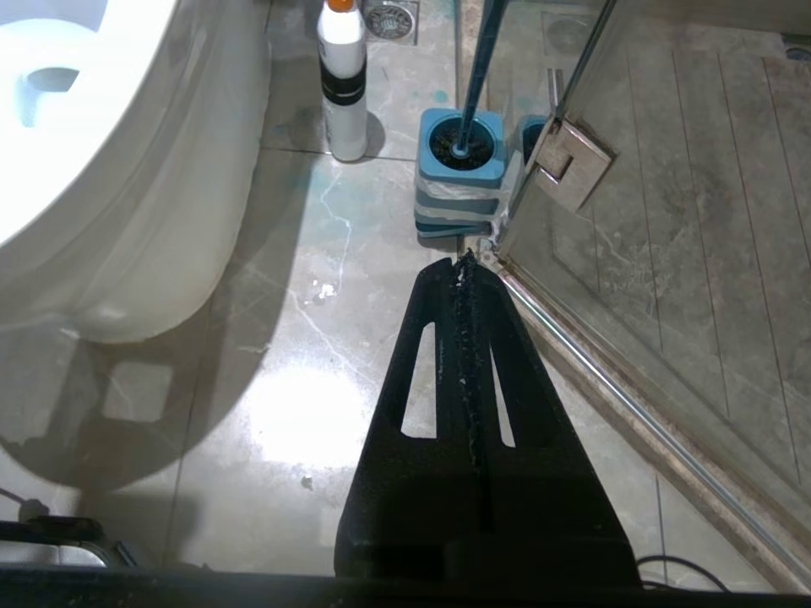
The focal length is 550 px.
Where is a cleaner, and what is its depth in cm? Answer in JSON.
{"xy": [343, 35], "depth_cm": 61.5}
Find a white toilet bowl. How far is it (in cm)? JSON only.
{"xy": [61, 129], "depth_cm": 35.6}
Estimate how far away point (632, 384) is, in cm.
66.6
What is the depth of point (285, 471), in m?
0.666
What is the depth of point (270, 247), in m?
0.769
